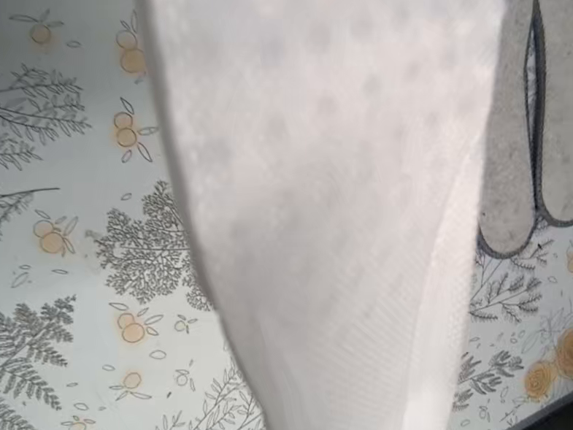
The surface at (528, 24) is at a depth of 34.9 cm.
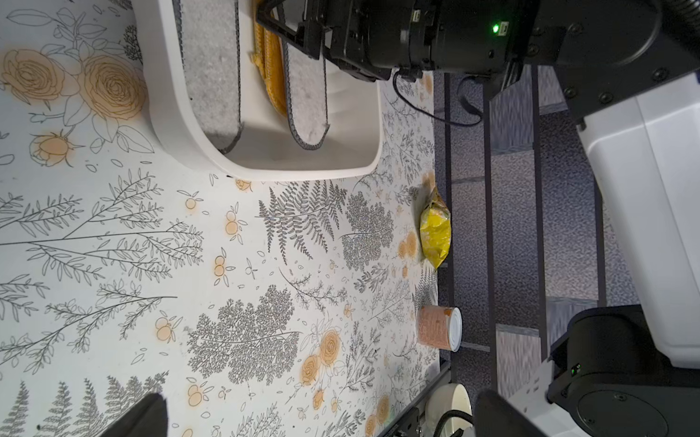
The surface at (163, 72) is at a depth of 17.4 cm.
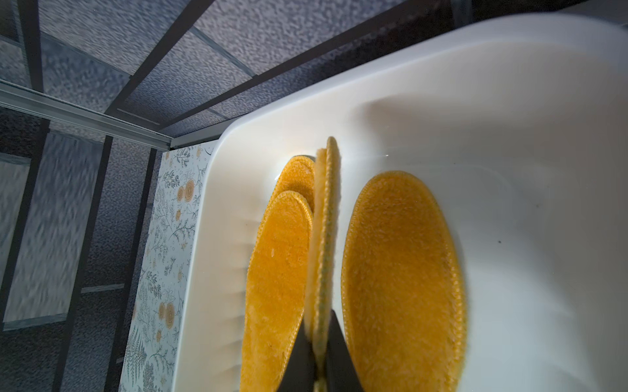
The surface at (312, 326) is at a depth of 7.6 cm.
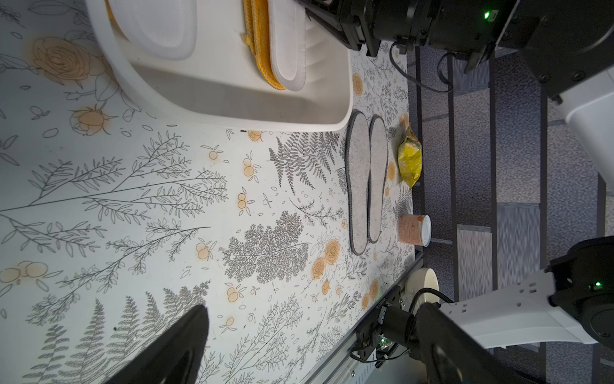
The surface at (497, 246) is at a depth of 58.1 cm.
